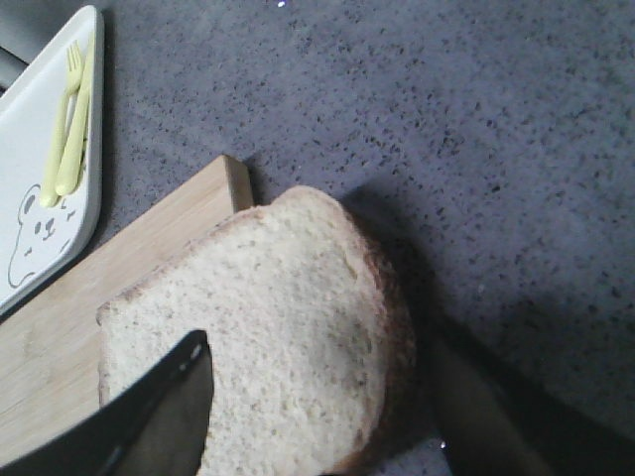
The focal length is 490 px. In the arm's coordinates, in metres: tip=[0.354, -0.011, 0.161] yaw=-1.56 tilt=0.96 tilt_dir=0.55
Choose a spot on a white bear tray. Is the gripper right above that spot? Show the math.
White bear tray: pixel (41, 238)
Going straight down, the gripper lands at: (387, 372)
Gap right in the picture: about -0.299 m
Gap up in the picture: about 0.128 m
Picture right, in the arm's axes = (cos(yaw), sin(yaw)) = (cos(-1.56), sin(-1.56)) = (0.011, -1.000)
Picture up, in the arm's axes = (-sin(yaw), cos(yaw)) = (1.000, 0.011)
Move = gap right * picture right + gap up * picture up = -0.299 * (0.011, -1.000) + 0.128 * (1.000, 0.011) = (0.125, 0.300) m
Target = tip + move = (0.354, -0.011) + (0.125, 0.300) = (0.479, 0.289) m
Length of the move = sqrt(0.125^2 + 0.300^2) = 0.325 m
Lined up (within 0.02 m)? 0.325 >= 0.02, so no
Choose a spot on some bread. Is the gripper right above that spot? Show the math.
Bread: pixel (294, 297)
Going straight down, the gripper lands at: (387, 372)
Gap right in the picture: about -0.032 m
Gap up in the picture: about 0.027 m
Picture right, in the arm's axes = (cos(yaw), sin(yaw)) = (cos(-1.56), sin(-1.56)) = (0.011, -1.000)
Picture up, in the arm's axes = (-sin(yaw), cos(yaw)) = (1.000, 0.011)
Move = gap right * picture right + gap up * picture up = -0.032 * (0.011, -1.000) + 0.027 * (1.000, 0.011) = (0.027, 0.032) m
Target = tip + move = (0.354, -0.011) + (0.027, 0.032) = (0.381, 0.021) m
Length of the move = sqrt(0.027^2 + 0.032^2) = 0.042 m
Lined up (within 0.02 m)? 0.042 >= 0.02, so no
